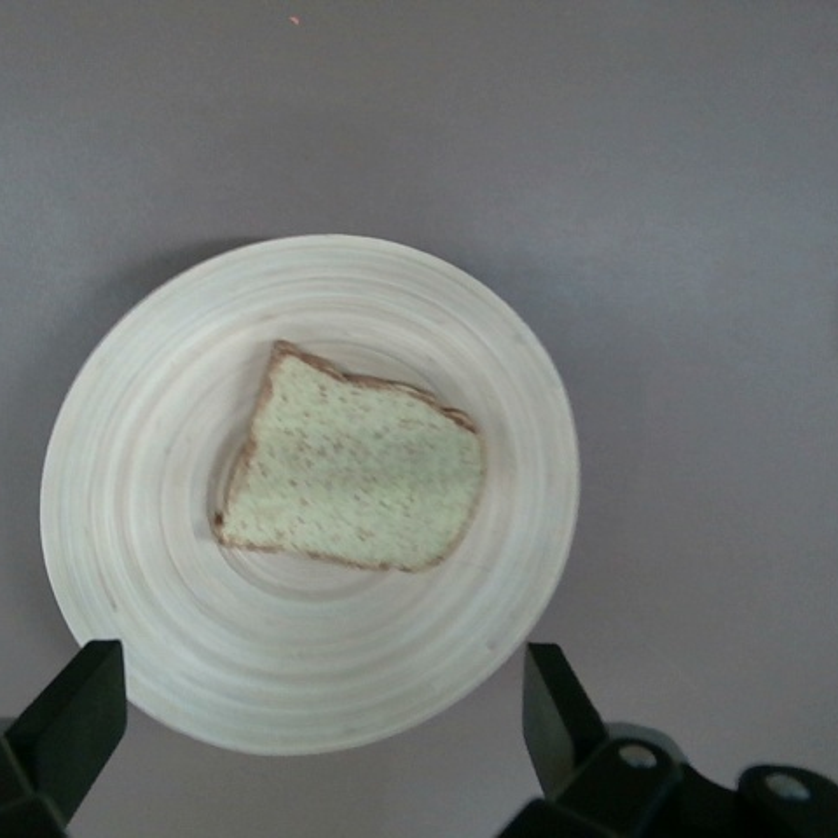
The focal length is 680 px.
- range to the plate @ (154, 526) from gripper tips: 23.2 centimetres
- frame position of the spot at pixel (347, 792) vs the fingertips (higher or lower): lower
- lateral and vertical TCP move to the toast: right 0.2 centimetres, up 2.4 centimetres
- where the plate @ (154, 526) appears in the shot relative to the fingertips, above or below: above
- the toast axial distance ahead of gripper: 21.8 centimetres
